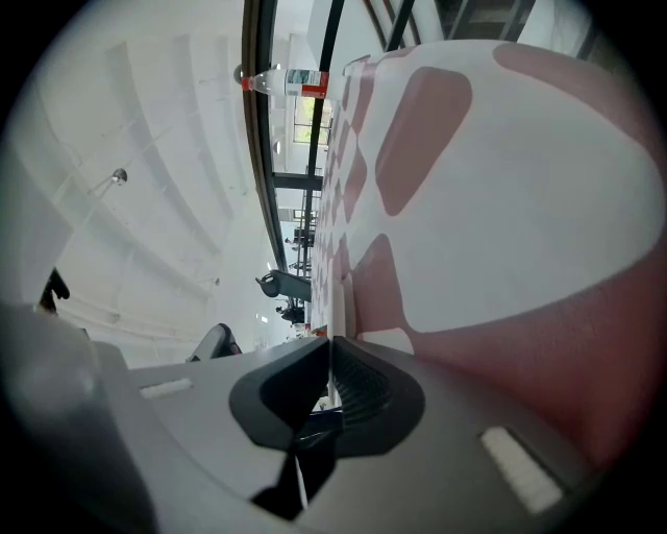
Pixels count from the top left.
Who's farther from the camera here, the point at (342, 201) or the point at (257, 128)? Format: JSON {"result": "point at (257, 128)"}
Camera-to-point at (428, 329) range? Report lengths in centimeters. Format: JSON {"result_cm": 6.4}
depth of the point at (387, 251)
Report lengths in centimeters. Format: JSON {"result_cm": 10.6}
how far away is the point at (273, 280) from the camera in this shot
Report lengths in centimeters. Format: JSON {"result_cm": 130.1}
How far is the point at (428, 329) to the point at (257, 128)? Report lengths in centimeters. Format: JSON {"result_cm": 68.0}
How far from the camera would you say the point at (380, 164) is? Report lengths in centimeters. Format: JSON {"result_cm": 11.2}
